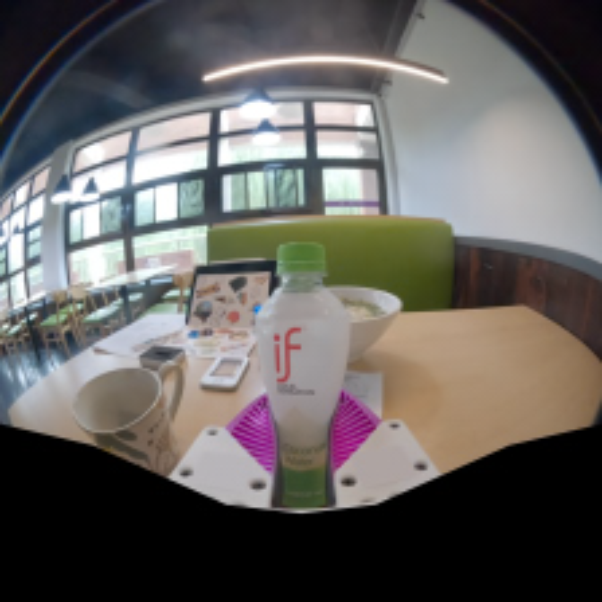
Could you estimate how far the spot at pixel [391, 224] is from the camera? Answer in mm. 1229 mm.
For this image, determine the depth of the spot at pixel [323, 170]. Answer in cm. 289.4 cm.
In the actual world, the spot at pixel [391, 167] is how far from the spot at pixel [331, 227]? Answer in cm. 194.8 cm.
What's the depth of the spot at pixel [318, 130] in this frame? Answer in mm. 2702 mm.
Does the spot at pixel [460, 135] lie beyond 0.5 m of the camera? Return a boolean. True
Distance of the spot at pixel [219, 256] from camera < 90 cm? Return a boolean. False
